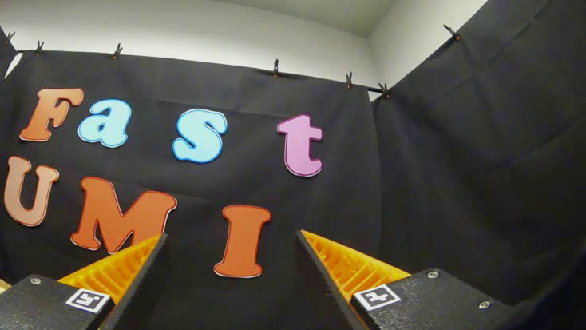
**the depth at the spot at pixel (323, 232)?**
0.829 metres

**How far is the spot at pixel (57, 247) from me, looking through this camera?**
0.527 metres

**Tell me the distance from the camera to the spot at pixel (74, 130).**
0.625 metres

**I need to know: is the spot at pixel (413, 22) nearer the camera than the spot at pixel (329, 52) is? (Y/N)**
Y

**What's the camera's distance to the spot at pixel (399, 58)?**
1.396 metres

